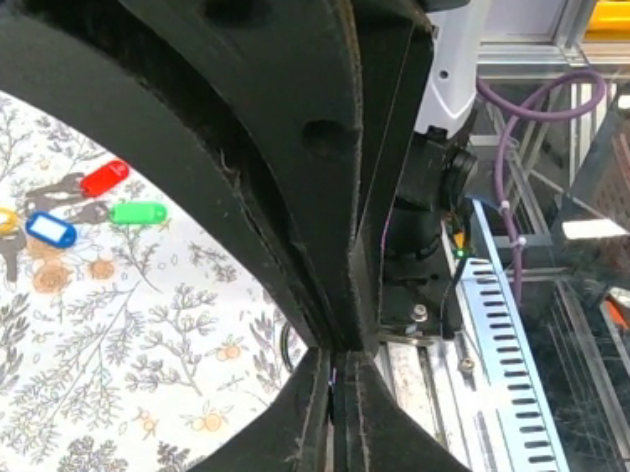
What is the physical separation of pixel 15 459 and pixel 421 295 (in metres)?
0.312

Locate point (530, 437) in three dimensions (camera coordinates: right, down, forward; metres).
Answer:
(0.153, 0.143, 0.447)

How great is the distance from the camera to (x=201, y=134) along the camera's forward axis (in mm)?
92

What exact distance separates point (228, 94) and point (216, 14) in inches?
0.73

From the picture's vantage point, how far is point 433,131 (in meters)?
0.427

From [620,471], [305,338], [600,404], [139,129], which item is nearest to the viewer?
[139,129]

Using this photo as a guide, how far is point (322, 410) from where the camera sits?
4.02 inches

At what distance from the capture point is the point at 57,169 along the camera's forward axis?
2.003 ft

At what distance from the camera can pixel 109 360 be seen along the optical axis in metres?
0.480

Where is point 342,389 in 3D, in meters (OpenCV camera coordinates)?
(0.005, 0.027, 0.113)

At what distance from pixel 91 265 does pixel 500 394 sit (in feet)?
1.112

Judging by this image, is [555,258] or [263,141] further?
[555,258]

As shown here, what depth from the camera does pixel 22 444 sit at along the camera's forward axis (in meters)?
0.435

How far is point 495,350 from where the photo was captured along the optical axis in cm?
49.3

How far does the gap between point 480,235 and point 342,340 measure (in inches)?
18.01

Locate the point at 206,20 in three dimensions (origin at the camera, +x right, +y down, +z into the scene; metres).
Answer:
(-0.011, -0.021, 0.067)

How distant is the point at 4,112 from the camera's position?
2.167 feet

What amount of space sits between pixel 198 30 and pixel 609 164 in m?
0.656

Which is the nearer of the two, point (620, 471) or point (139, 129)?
point (139, 129)

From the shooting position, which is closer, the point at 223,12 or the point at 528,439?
the point at 223,12

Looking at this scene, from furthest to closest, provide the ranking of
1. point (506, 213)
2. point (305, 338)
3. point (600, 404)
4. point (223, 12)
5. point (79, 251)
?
point (506, 213) > point (79, 251) > point (600, 404) > point (305, 338) > point (223, 12)

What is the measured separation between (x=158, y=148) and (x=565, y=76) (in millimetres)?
753

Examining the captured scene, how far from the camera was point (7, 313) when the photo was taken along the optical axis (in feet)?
1.655
